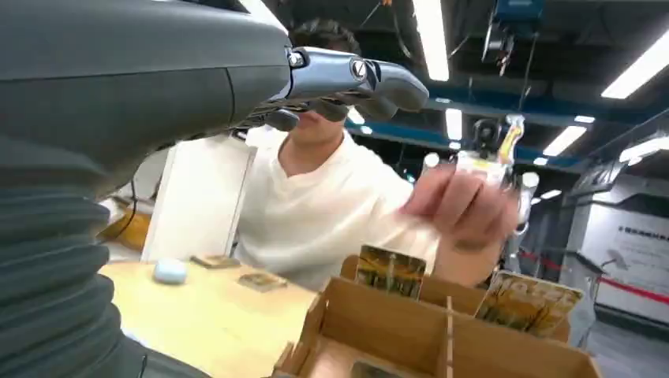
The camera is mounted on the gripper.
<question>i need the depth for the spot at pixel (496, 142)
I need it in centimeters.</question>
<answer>195.5 centimeters</answer>
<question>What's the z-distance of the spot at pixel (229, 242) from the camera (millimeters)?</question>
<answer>736 millimeters</answer>
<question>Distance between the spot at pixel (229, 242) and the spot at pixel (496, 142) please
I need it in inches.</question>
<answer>68.0 inches</answer>
